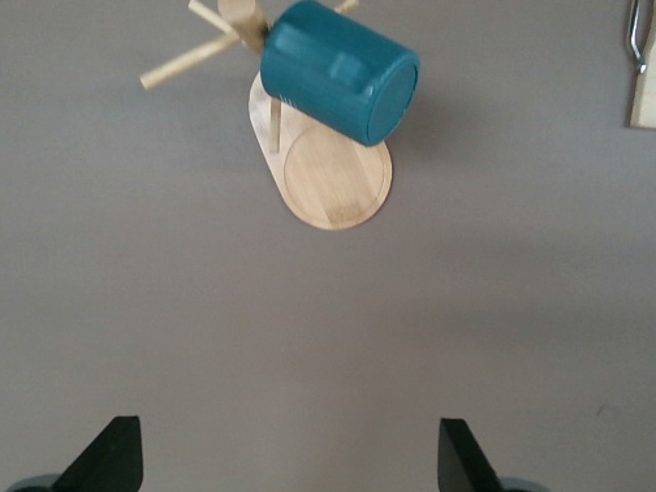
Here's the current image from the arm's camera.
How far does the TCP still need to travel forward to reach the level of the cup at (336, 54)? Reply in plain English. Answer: 19 centimetres in the pointing direction.
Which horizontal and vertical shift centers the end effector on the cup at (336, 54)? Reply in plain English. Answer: Shift it 2 centimetres to the right and 18 centimetres up.
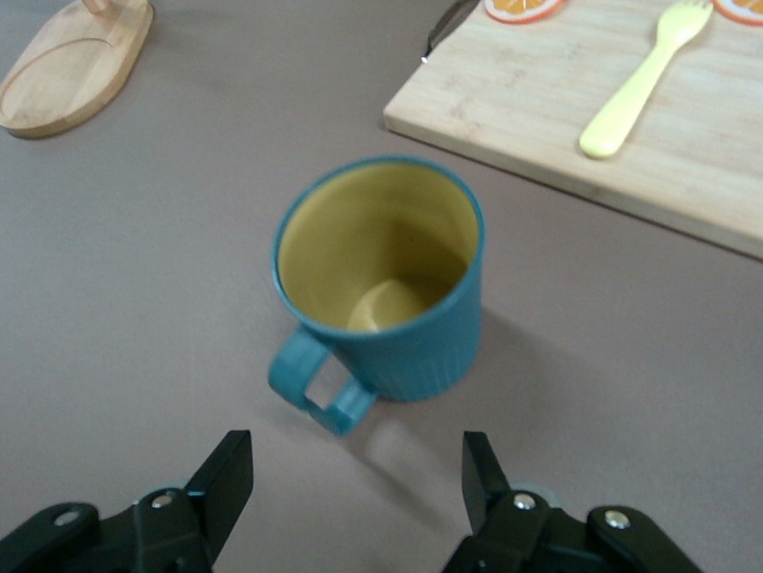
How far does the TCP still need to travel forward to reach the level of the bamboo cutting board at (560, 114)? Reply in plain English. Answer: 14 centimetres in the pointing direction.
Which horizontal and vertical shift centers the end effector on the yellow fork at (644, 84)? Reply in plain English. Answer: Shift it 17 centimetres to the right and 18 centimetres up.
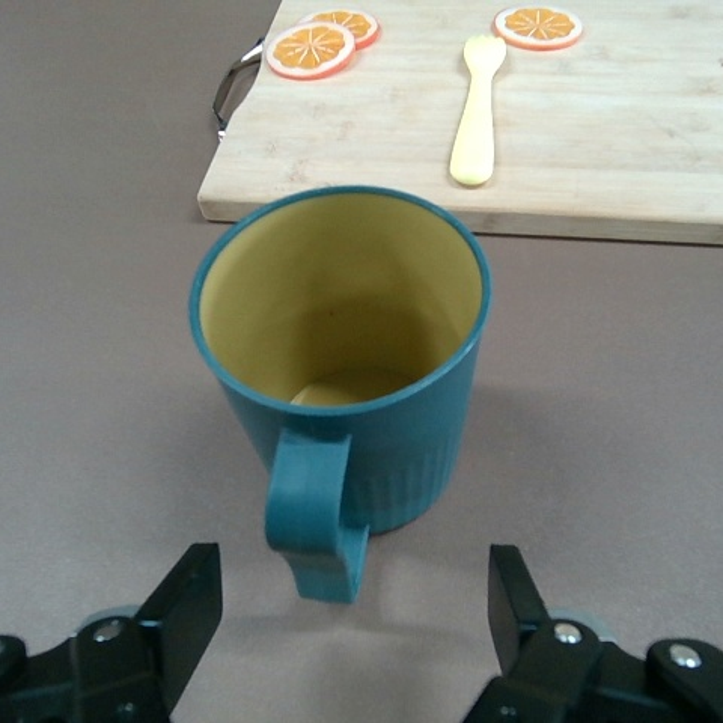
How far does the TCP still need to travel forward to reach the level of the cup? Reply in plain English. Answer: 9 centimetres in the pointing direction.
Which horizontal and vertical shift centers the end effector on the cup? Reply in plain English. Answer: Shift it 1 centimetre to the left and 6 centimetres up.
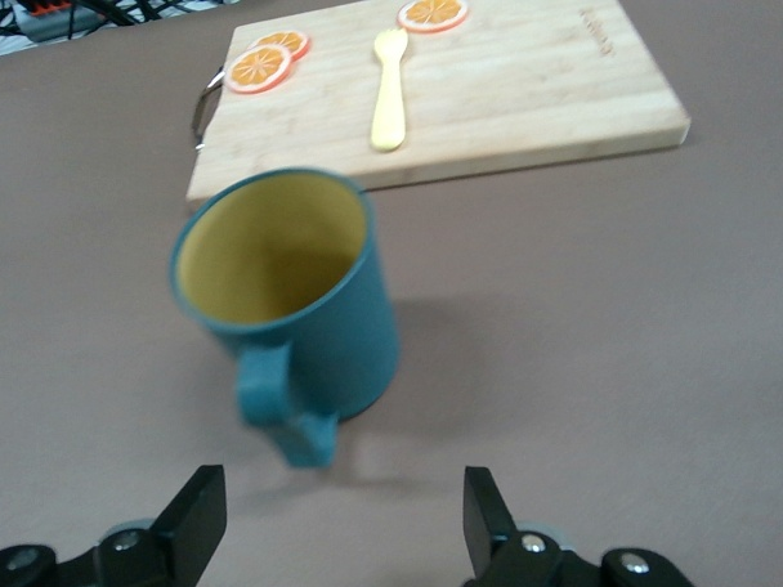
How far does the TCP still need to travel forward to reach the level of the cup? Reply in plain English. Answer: 12 centimetres in the pointing direction.
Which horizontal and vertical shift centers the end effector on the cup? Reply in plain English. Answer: Shift it 4 centimetres to the left and 6 centimetres up.
